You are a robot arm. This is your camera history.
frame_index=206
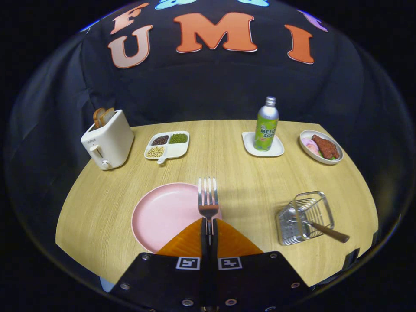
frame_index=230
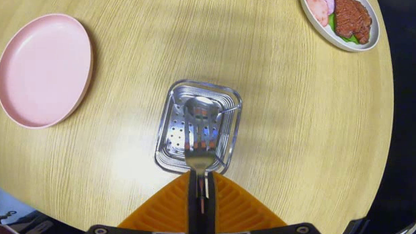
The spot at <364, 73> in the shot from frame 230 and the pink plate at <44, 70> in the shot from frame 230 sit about 574 millimeters from each other.
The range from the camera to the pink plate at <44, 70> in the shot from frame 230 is 278 millimeters.
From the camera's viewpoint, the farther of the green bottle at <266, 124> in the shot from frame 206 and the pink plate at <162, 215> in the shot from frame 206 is the green bottle.
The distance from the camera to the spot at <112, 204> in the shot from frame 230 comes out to 280 millimeters.
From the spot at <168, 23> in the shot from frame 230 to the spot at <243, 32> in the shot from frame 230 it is 121 millimeters.
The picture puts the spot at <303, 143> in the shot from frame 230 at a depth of 318 millimeters.
